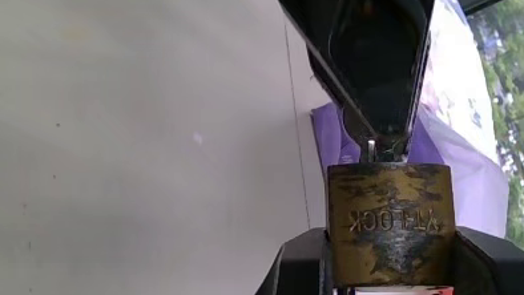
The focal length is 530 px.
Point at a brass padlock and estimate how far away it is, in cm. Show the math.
Pixel: (393, 227)
Endpoints: (329, 225), (454, 225)
Span in pixels = 454 - 329 = 125 px
True span ~ 2.4 cm
Depth = focal length * true span / span in pixels = 530 * 2.4 / 125 = 10.2 cm
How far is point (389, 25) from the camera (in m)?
0.096
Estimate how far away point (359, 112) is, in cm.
10.5
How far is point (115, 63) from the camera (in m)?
0.216
